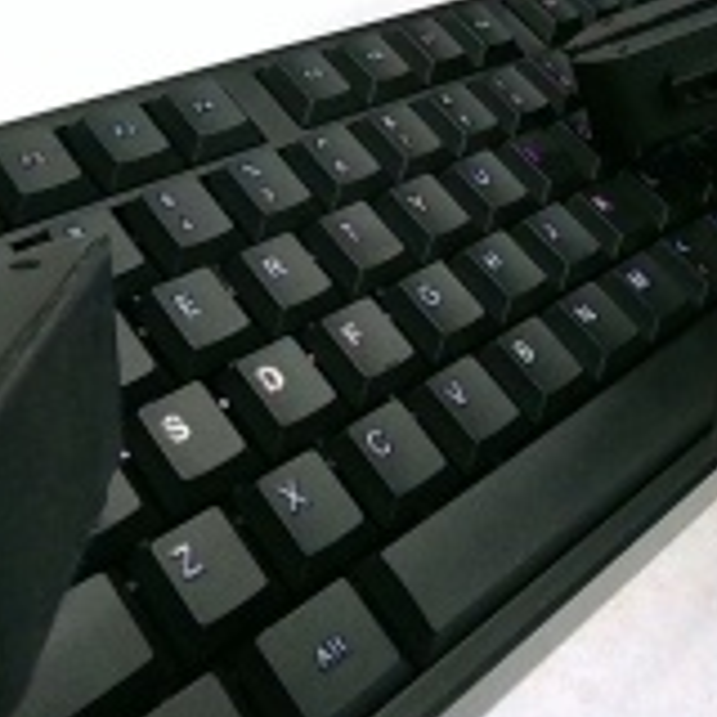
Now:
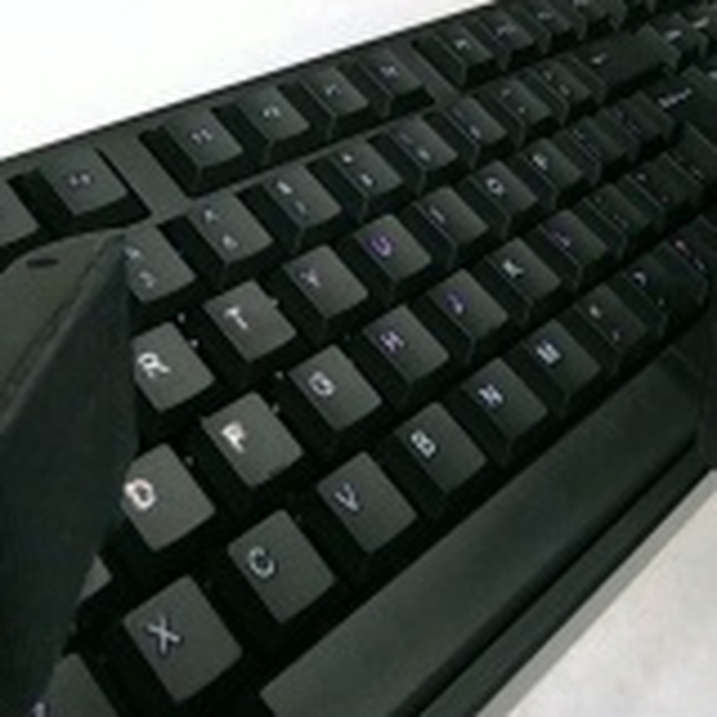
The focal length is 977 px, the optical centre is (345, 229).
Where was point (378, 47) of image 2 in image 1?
[471, 2]
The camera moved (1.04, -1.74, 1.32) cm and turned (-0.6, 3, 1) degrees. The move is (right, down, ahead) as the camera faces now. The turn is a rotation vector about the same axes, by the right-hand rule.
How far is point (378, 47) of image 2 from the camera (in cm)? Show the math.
Same point in image 1: (471, 2)
Lens distortion: small
With the camera's turn undone = (471, 2) rotated by (0.6, -3, -1) degrees = (415, -9)
Parallax in y = -9 - 47 = -56 px
Pixels from centre = -9 - 229 = -238 px
Depth = (focal length · move down - pixels from centre · move ahead) / parallax = (977 · (-1.74) - (-238) · 1.32) / (-56) = (-1699.98 - (-314.16)) / (-56) = -1385.82 / (-56) = 24.7 cm
